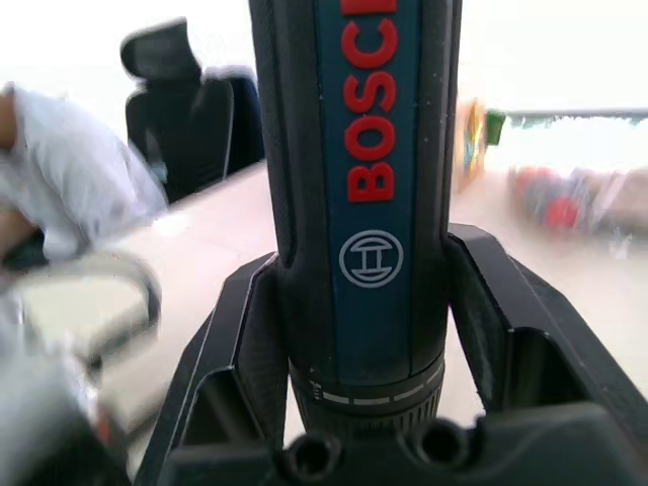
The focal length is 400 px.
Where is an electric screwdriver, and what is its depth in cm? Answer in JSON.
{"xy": [358, 73], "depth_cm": 6.0}
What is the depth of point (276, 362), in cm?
7.9
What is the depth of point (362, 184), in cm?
6.5
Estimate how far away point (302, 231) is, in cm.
7.1
